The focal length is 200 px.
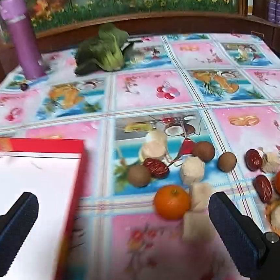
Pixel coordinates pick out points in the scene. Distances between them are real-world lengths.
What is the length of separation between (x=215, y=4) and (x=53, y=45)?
1138mm

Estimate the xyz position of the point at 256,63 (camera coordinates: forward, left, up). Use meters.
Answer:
(0.420, -0.297, 0.187)

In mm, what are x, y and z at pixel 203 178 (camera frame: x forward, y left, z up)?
(205, -68, -40)

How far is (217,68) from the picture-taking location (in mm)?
402

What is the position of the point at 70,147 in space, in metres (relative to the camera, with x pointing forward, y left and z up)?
(0.224, 0.080, -0.009)

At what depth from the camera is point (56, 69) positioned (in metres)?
0.464

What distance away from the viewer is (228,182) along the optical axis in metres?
0.198

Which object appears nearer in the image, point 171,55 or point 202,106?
point 202,106

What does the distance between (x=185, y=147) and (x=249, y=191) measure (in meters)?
0.094

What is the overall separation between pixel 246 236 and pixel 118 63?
39.2cm

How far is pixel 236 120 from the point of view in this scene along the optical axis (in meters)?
0.269

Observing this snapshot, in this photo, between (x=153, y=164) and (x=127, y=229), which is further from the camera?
(x=153, y=164)

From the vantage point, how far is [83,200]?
0.194m

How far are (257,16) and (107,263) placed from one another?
1792 mm

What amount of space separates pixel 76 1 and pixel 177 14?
64.9cm

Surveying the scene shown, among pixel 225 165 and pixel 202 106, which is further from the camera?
pixel 202 106

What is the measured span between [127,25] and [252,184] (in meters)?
1.178

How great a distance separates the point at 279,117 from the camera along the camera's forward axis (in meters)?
0.268

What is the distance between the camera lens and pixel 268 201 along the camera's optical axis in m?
0.168

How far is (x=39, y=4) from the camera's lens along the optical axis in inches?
36.93

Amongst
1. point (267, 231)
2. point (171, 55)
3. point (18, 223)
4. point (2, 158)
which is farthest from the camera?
point (171, 55)

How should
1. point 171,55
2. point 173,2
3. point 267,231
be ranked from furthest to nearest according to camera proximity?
point 173,2, point 171,55, point 267,231

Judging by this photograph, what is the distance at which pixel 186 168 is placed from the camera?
0.195 metres
